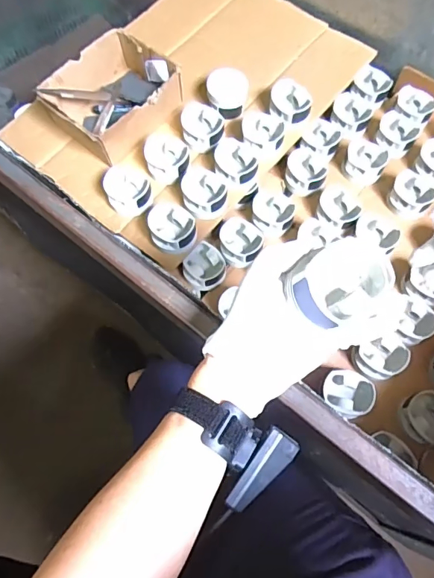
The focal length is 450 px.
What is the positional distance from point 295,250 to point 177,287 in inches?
4.55

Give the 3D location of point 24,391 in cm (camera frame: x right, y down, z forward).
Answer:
(-46.0, 24.6, 106.7)

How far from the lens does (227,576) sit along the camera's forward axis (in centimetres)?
41.5

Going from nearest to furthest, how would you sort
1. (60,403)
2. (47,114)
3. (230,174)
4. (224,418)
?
(224,418) → (230,174) → (47,114) → (60,403)

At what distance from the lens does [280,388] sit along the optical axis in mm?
375

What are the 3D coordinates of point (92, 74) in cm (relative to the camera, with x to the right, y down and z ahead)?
(-23.2, -39.8, 82.7)

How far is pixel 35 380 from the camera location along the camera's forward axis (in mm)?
1079

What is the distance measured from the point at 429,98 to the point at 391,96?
0.255 ft

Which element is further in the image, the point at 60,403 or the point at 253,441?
the point at 60,403

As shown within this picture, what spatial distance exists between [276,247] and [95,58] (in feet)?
2.148

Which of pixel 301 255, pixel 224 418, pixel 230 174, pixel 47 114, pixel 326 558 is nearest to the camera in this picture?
pixel 224 418

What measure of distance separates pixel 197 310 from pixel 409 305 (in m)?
0.442

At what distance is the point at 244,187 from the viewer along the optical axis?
2.651ft

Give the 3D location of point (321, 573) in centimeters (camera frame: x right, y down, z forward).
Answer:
(9.8, 26.8, 41.8)

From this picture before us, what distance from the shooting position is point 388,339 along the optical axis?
0.705 meters

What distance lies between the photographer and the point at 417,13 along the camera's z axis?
81.5 cm

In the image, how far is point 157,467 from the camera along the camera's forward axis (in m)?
0.303

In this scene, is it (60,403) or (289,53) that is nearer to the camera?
(289,53)

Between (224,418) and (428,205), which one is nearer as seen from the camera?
(224,418)

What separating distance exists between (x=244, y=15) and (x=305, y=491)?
0.922 metres

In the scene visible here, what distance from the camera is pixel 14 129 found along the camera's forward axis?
2.818 ft

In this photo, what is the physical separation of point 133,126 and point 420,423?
666mm

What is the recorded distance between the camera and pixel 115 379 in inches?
40.19
